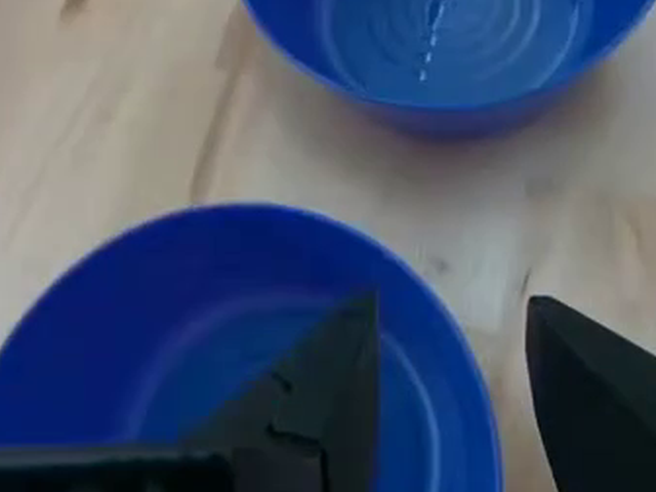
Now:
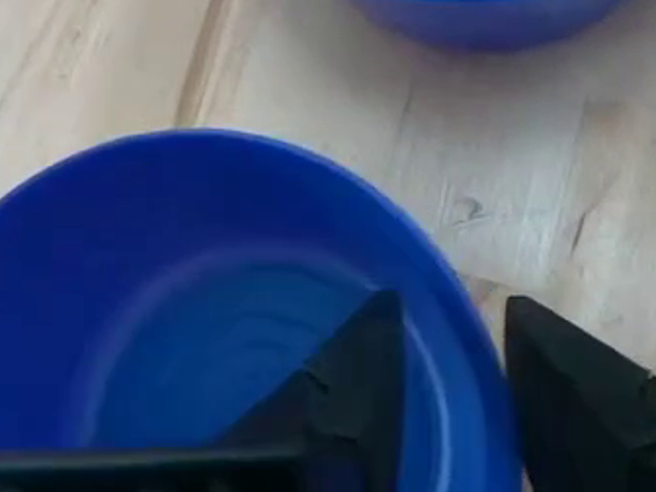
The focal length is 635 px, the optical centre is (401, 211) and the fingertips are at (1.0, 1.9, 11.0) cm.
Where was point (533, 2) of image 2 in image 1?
[485, 111]
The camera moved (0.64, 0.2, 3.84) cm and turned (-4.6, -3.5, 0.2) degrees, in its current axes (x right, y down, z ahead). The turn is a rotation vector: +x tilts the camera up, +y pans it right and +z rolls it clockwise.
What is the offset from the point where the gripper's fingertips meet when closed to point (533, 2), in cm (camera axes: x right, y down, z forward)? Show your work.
In image 1: (485, 111)
Lens distortion: small
Without the rotation = (485, 111) rotated by (4.6, 3.5, -0.2) degrees = (526, 56)
Disparity in y = 56 - 2 = 54 px
Pixels from centre = 56 - 211 = -155 px
Depth = (focal length × move down - pixels from centre × move ahead) / disparity = (635 × 0.2 - (-155) × 3.84) / 54 = (127 - (-595.2)) / 54 = 722.2 / 54 = 13.4 cm
Right of the camera = (x - centre x) × depth / focal length = (533 - 401) × 13.4 / 635 = 2.8 cm
Down from the camera = (y - centre y) × depth / focal length = (2 - 211) × 13.4 / 635 = -4.4 cm
Offset = (right, down, depth) - fingertips = (2.8, -4.4, 13.4) - (1.0, 1.9, 11.0) = (1.8, -6.3, 2.4) cm
Is that point where the fingertips would close? no
